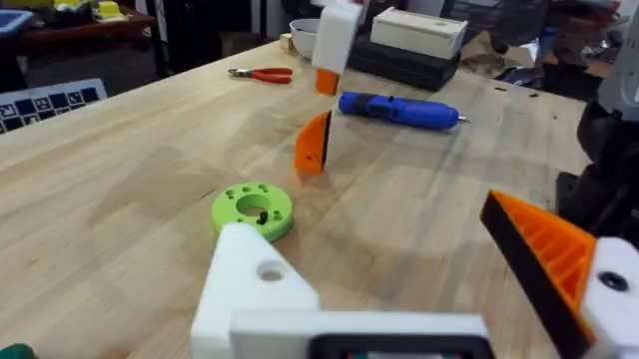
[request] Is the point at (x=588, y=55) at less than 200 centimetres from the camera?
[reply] yes
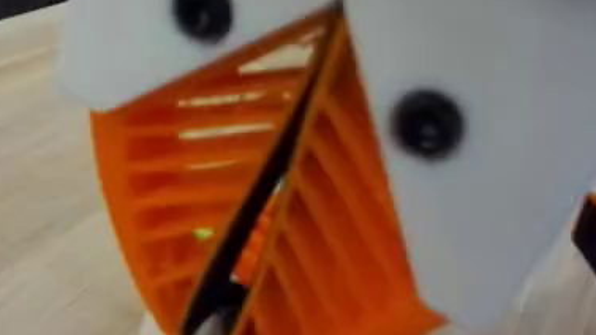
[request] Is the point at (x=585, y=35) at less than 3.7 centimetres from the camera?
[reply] no
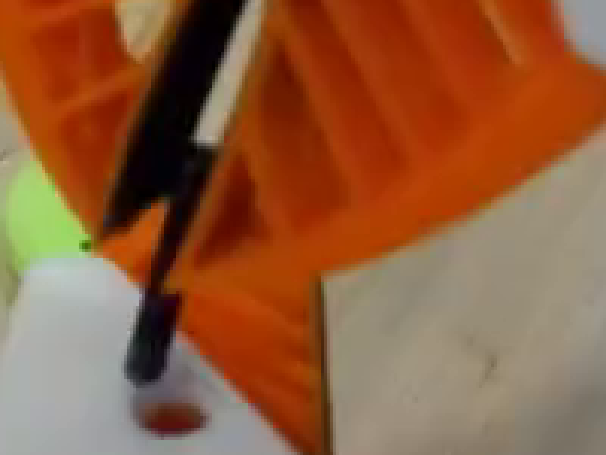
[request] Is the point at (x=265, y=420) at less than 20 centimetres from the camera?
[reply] yes
